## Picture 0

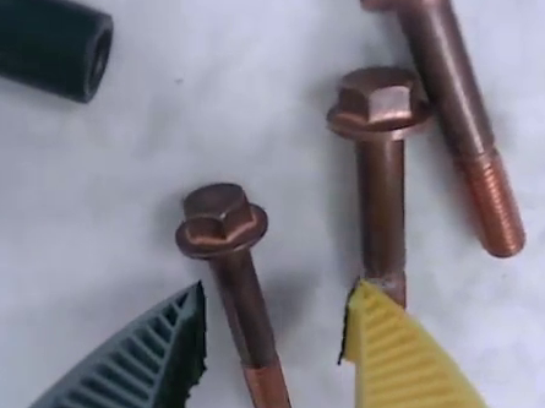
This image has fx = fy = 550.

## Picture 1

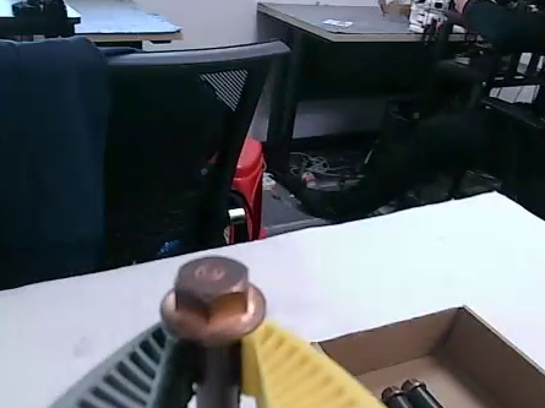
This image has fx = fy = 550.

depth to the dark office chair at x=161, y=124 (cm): 71
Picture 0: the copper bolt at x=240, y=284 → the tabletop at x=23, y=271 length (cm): 6
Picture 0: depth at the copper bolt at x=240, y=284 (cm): 13
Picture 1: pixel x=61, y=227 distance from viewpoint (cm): 59
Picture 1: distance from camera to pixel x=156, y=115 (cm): 69
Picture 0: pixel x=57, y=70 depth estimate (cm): 11
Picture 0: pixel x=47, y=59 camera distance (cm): 11
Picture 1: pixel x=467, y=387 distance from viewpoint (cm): 45
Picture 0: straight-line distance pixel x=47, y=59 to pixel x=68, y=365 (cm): 9
